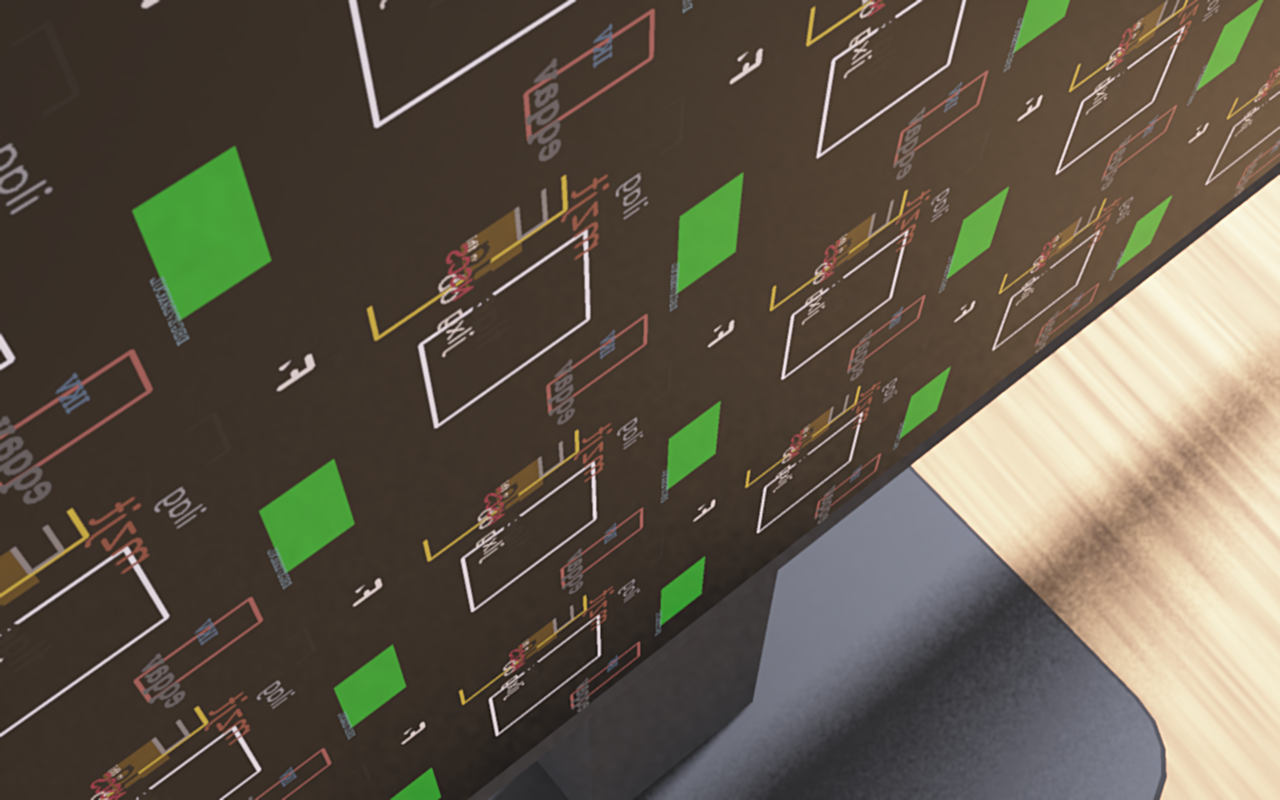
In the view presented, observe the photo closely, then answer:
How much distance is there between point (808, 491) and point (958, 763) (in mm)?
174

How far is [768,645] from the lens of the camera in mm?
519

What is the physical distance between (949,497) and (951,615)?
0.04m

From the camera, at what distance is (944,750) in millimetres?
506

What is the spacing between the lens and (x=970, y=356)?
0.37 metres

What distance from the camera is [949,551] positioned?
0.53 metres

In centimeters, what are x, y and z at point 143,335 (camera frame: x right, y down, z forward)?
(-4.5, -0.6, 17.2)

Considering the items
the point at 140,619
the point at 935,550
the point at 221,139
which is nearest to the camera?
the point at 221,139

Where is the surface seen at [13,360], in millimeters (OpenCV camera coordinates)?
(-53, -3, 161)

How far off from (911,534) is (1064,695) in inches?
2.40

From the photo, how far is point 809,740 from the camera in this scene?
507 millimetres

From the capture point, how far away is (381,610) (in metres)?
0.26

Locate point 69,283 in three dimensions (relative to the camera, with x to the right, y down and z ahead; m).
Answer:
(-0.048, -0.010, 0.159)

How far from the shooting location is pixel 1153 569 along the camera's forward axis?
21.29 inches

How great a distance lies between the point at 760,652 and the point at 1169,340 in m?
0.18

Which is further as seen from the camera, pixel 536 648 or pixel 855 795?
pixel 855 795

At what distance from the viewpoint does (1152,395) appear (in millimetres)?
566

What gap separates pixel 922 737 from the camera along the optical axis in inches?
19.97

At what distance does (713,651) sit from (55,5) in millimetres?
325

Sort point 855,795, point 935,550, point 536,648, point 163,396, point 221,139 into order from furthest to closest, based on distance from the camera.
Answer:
point 935,550, point 855,795, point 536,648, point 163,396, point 221,139

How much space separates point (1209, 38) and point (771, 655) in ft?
0.80

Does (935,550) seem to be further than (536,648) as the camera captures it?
Yes
